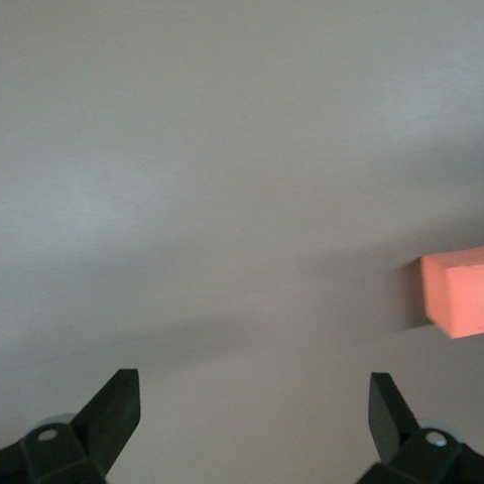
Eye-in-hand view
> In order to align with the orange block, should the arm translate left or right?
Right, as far as I can tell.
> Along the gripper frame's vertical axis, how far is the orange block from where the gripper points?
0.017m up in the wrist view.
> If the hand keeps moving straight where it points, how far until the fingertips are level with the orange block?
Something like 0.144m.
